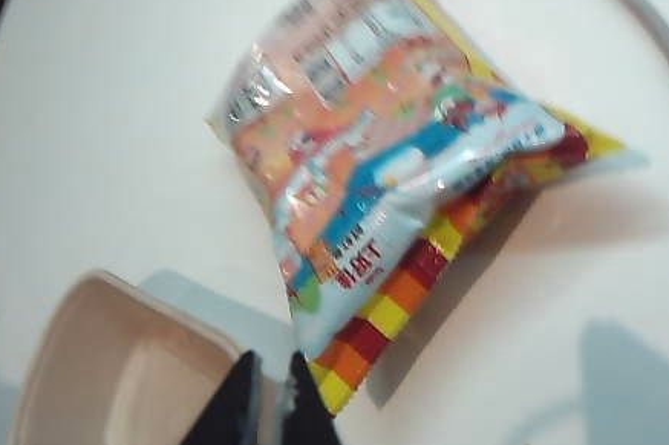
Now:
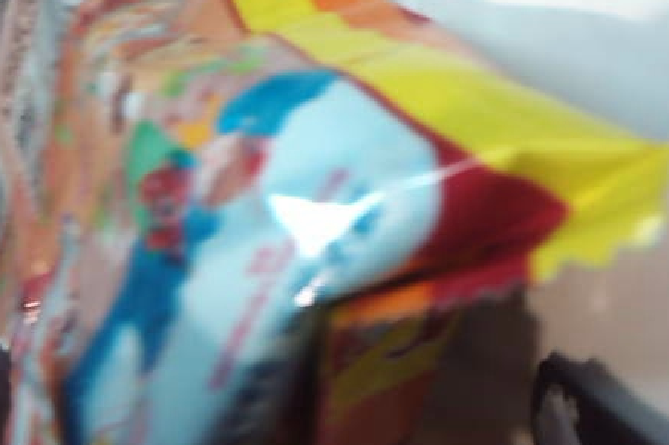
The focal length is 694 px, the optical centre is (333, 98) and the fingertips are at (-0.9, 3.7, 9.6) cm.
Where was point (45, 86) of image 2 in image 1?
[356, 58]
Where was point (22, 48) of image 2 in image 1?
[327, 36]
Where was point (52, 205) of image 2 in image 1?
[348, 104]
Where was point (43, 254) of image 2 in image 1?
[335, 121]
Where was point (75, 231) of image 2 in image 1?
[370, 115]
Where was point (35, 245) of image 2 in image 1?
[326, 118]
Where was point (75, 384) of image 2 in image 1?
[367, 164]
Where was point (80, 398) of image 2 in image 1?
[371, 168]
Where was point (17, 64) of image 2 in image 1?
[320, 42]
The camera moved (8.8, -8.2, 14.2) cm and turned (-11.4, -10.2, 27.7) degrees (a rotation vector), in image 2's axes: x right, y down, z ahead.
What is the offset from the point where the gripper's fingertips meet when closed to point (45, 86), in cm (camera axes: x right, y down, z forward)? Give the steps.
In image 1: (356, 58)
Lens distortion: small
With the camera's turn undone = (356, 58) rotated by (11.4, 10.2, -27.7) degrees = (423, -118)
Parallax in x = 423 − 45 = 378 px
Pixels from centre = 423 − 333 = 90 px
Depth = (focal length × move right − pixels from centre × move ahead) / parallax = (694 × 8.8 − 90 × 14.2) / 378 = (6107.2 − 1278) / 378 = 4829.2 / 378 = 12.8 cm
Right of the camera = (x − centre x) × depth / focal length = (45 − 333) × 12.8 / 694 = -5.3 cm
Down from the camera = (y − centre y) × depth / focal length = (86 − 98) × 12.8 / 694 = -0.2 cm
Offset = (right, down, depth) − fingertips = (-5.3, -0.2, 12.8) − (-0.9, 3.7, 9.6) = (-4.4, -3.9, 3.2) cm
Between the fingers? no
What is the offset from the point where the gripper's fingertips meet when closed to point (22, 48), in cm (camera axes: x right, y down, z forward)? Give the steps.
In image 1: (327, 36)
Lens distortion: small
With the camera's turn undone = (327, 36) rotated by (11.4, 10.2, -27.7) degrees = (385, -124)
Parallax in x = 385 − 22 = 363 px
Pixels from centre = 385 − 333 = 52 px
Depth = (focal length × move right − pixels from centre × move ahead) / parallax = (694 × 8.8 − 52 × 14.2) / 363 = (6107.2 − 738.4) / 363 = 5368.8 / 363 = 14.8 cm
Right of the camera = (x − centre x) × depth / focal length = (22 − 333) × 14.8 / 694 = -6.6 cm
Down from the camera = (y − centre y) × depth / focal length = (48 − 98) × 14.8 / 694 = -1.1 cm
Offset = (right, down, depth) − fingertips = (-6.6, -1.1, 14.8) − (-0.9, 3.7, 9.6) = (-5.7, -4.8, 5.2) cm
Between the fingers? no
